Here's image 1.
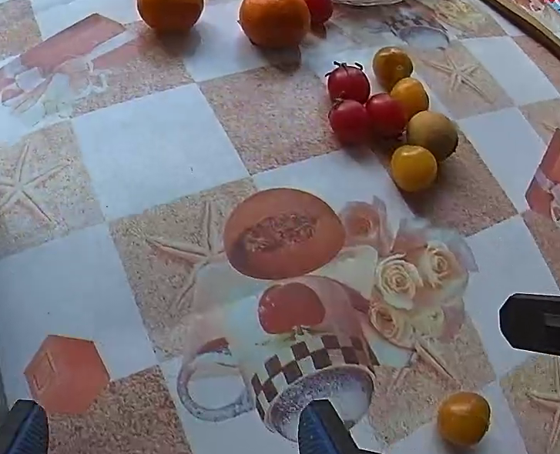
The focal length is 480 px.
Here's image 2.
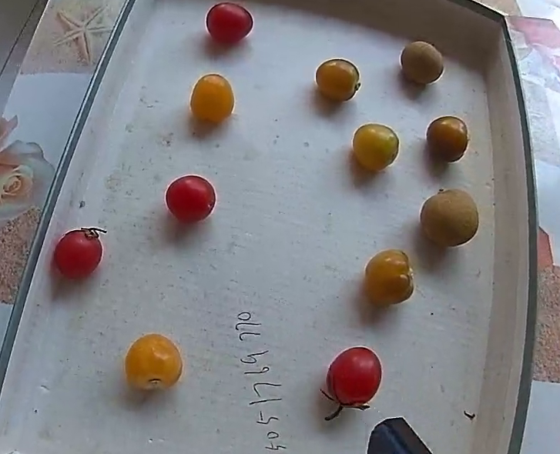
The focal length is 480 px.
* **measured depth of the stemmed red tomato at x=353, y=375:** 18.0 cm.
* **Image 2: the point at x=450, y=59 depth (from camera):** 27.1 cm.
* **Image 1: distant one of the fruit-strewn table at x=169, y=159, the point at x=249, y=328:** The fruit-strewn table at x=169, y=159.
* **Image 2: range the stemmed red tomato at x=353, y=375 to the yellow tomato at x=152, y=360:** 7.8 cm.
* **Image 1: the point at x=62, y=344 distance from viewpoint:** 15.9 cm.
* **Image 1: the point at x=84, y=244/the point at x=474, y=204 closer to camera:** The point at x=84, y=244.
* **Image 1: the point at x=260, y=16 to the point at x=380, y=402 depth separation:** 6.3 cm.
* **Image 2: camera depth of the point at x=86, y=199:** 20.3 cm.
